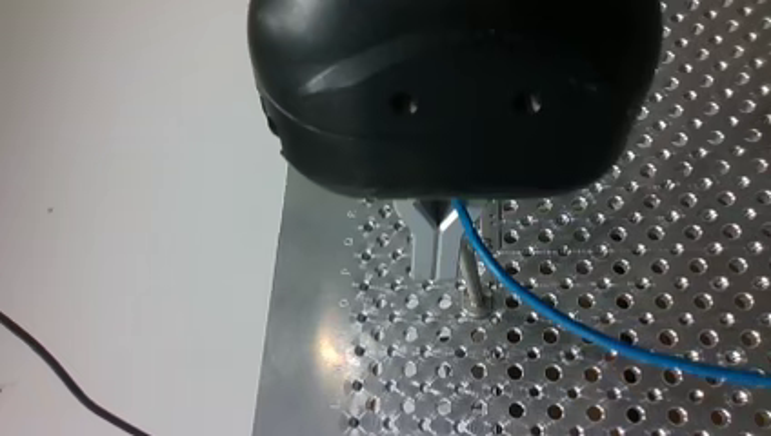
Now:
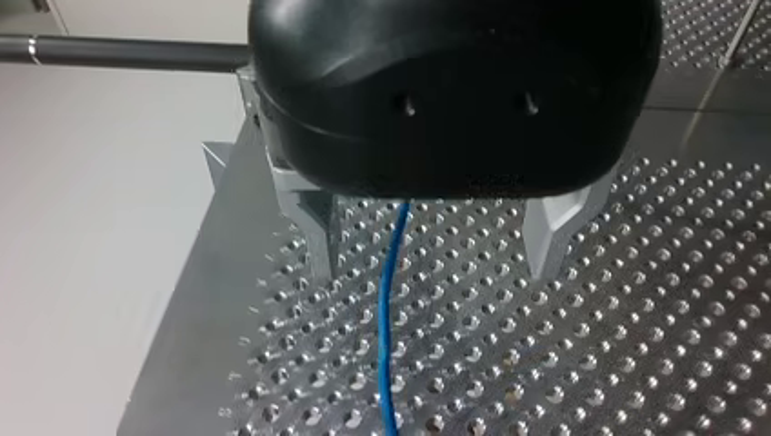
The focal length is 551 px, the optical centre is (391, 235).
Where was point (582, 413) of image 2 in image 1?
[630, 154]
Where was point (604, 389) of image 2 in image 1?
[651, 133]
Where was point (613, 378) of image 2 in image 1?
[660, 123]
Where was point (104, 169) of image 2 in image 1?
out of view
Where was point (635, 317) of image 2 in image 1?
[686, 67]
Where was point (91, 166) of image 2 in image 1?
out of view
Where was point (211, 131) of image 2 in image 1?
out of view
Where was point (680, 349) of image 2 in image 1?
[725, 91]
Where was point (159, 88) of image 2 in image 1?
out of view
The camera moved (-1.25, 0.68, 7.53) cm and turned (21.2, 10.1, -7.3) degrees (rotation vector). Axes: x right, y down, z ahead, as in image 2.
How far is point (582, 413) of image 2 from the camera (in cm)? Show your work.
Match in image 1: (630, 154)
Lens distortion: small
Without the rotation = (630, 154) rotated by (-21.2, -10.1, 7.3) degrees = (520, 384)
Parallax in x = 520 - 582 = -62 px
Pixels from centre = 520 - 391 = 129 px
Depth = (focal length × move right - pixels from centre × move ahead) / parallax = (551 × (-1.25) - 129 × 7.53) / (-62) = (-688.75 - 971.37) / (-62) = -1660.12 / (-62) = 26.8 cm
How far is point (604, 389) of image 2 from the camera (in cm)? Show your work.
Match in image 1: (651, 133)
Lens distortion: small
Without the rotation = (651, 133) rotated by (-21.2, -10.1, 7.3) degrees = (539, 366)
Parallax in x = 539 - 604 = -65 px
Pixels from centre = 539 - 391 = 148 px
Depth = (focal length × move right - pixels from centre × move ahead) / parallax = (551 × (-1.25) - 148 × 7.53) / (-65) = (-688.75 - 1114.44) / (-65) = -1803.19 / (-65) = 27.7 cm
